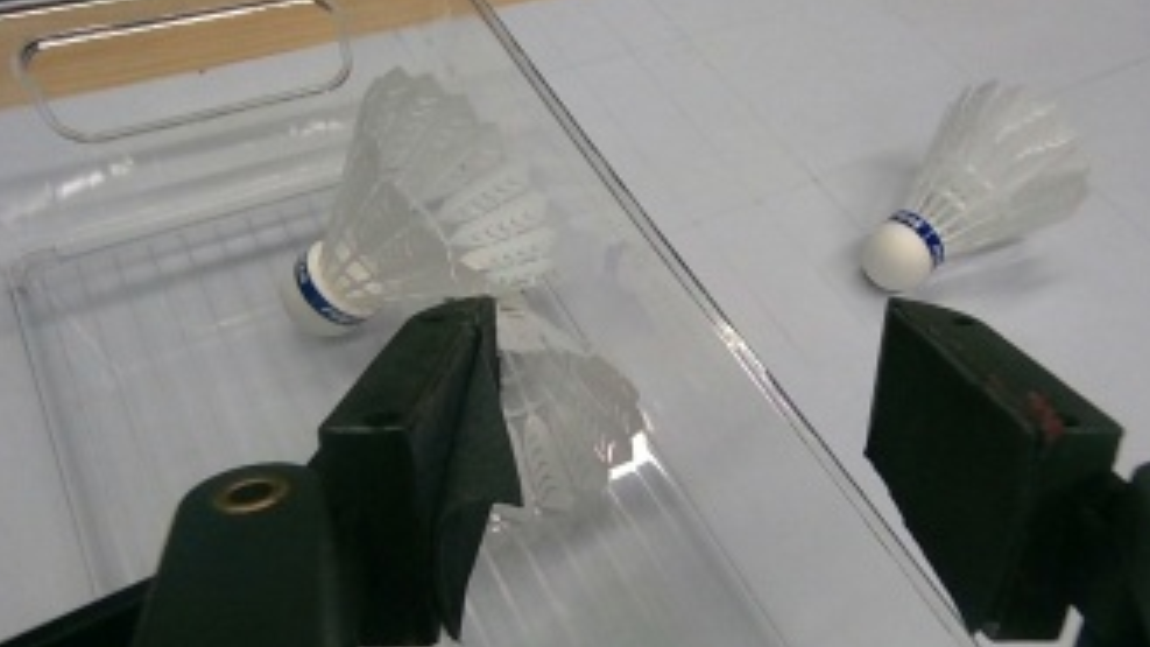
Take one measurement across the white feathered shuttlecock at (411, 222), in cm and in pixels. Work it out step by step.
Physical span ~ 5.5 cm
Edges: (341, 191), (535, 279)
Span in pixels = sqrt((535 - 341)**2 + (279 - 191)**2) = 213 px
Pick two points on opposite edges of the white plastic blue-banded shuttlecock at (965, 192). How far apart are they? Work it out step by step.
Physical span ~ 4.9 cm
Edges: (936, 129), (989, 244)
Span in pixels = sqrt((989 - 936)**2 + (244 - 129)**2) = 127 px
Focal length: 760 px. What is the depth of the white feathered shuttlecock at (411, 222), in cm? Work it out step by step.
Depth = focal length * physical span / span in pixels = 760 * 5.5 / 213 = 19.6 cm
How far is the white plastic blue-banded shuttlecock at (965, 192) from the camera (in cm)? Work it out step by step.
Depth = focal length * physical span / span in pixels = 760 * 4.9 / 127 = 29.3 cm
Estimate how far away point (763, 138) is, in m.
0.325
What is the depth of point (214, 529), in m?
0.069
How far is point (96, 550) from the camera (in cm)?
20.0
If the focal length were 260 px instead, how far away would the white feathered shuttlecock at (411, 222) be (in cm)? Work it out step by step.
Depth = focal length * physical span / span in pixels = 260 * 5.5 / 213 = 6.7 cm
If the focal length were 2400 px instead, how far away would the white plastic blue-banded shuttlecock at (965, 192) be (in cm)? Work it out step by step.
Depth = focal length * physical span / span in pixels = 2400 * 4.9 / 127 = 92.6 cm
